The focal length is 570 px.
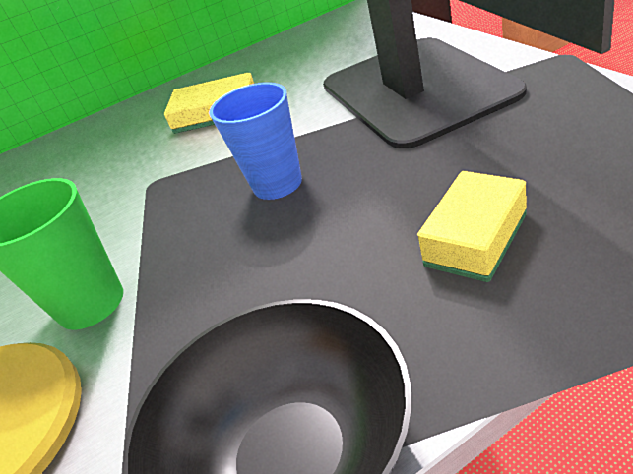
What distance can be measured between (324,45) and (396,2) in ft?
0.92

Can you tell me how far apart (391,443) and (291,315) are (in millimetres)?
111

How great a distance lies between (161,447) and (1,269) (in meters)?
0.20

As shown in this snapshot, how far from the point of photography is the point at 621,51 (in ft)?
7.71

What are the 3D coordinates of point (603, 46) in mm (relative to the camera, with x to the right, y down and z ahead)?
(190, -126, 366)

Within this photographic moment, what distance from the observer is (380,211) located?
1.683 feet

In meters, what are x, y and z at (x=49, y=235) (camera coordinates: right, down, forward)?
(-0.192, -0.001, 0.431)

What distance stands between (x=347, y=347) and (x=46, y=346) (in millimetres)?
248

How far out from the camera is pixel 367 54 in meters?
0.79

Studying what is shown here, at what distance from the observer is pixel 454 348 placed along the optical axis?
0.38 meters

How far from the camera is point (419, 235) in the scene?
0.42 metres

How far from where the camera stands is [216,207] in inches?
23.02

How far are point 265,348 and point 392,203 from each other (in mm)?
196

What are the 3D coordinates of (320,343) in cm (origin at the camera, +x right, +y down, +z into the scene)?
(0.3, 7.1, 38.2)

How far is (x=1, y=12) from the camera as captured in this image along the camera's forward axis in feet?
2.45

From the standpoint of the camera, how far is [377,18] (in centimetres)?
61.6

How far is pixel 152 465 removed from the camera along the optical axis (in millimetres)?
333
